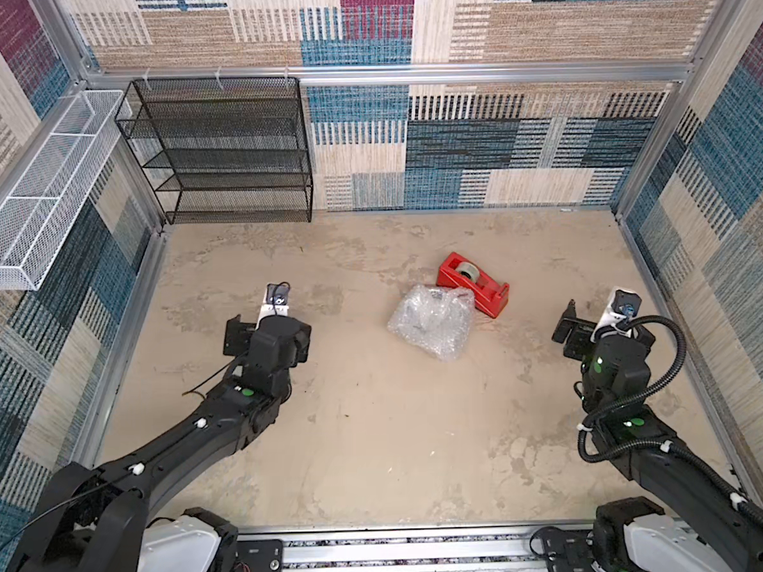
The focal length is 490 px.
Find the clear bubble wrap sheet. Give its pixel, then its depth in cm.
(434, 320), 97.6 cm
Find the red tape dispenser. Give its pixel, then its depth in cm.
(491, 295), 100.7 cm
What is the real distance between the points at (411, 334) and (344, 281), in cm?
24.6
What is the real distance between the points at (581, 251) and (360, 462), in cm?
70.2
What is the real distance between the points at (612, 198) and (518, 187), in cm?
25.1
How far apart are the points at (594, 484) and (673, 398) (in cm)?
24.4
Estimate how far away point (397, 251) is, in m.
1.159
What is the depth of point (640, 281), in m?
1.097
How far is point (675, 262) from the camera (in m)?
1.066
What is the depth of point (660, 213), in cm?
111.6
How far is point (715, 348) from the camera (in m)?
0.944
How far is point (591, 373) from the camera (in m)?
0.671
